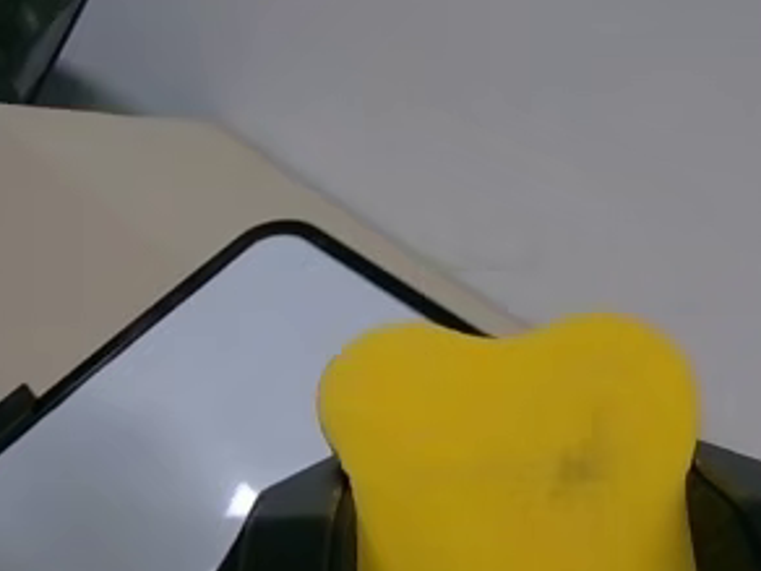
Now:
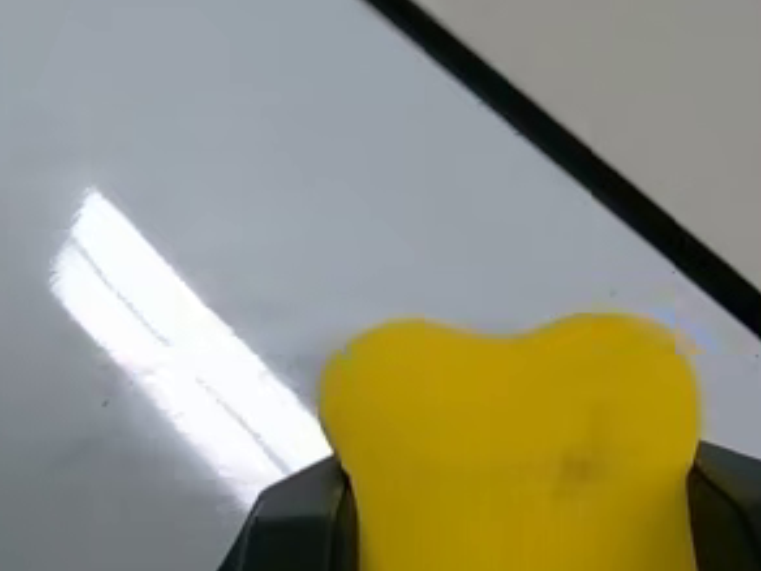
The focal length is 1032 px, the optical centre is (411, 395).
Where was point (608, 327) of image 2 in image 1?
moved
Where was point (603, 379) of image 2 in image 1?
moved
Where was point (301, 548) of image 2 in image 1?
on the gripper
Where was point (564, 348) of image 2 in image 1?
moved
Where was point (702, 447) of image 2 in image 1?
on the gripper
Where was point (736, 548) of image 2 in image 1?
on the gripper
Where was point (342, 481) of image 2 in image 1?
on the gripper
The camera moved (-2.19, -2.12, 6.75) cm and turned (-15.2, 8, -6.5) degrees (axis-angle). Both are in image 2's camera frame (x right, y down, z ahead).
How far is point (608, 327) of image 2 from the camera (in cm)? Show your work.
Match in image 1: it moved, so can't triangulate
Estimated depth ≈ 9.9 cm
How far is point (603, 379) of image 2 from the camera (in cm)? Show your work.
Match in image 1: it moved, so can't triangulate
Estimated depth ≈ 9.6 cm
